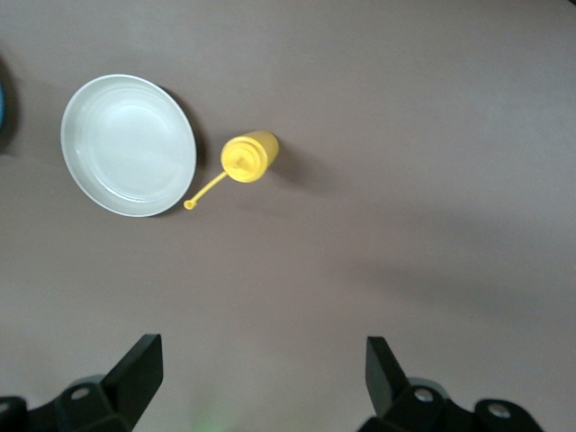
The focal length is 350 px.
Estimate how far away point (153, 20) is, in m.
0.460
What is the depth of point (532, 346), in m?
0.538
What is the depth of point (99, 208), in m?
0.548
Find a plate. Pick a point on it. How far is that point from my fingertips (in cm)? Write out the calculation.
Where the fingertips would meet: at (267, 344), depth ≈ 16.4 cm
Plate: at (127, 137), depth ≈ 50.3 cm
Forward = object depth - fingertip depth = 50.3 - 16.4 = 33.9 cm
Right of the fingertips ≈ -22.6 cm
Down from the fingertips ≈ -17.6 cm
Straight-line distance = √(forward² + right² + down²) = √(33.9² + (-22.6)² + (-17.6)²) = 44.4 cm
